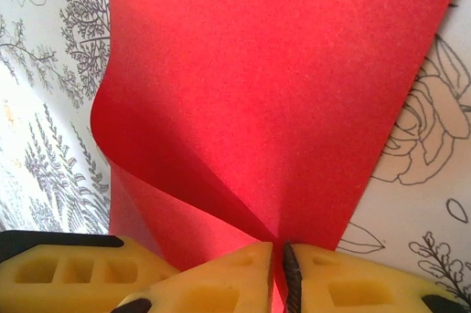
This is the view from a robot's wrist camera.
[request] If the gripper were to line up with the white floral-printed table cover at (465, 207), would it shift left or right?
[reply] Easy: right.
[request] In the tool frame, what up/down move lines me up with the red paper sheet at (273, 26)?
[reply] You'd move 5.8 centimetres up.
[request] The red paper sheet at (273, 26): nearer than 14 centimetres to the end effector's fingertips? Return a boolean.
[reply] True
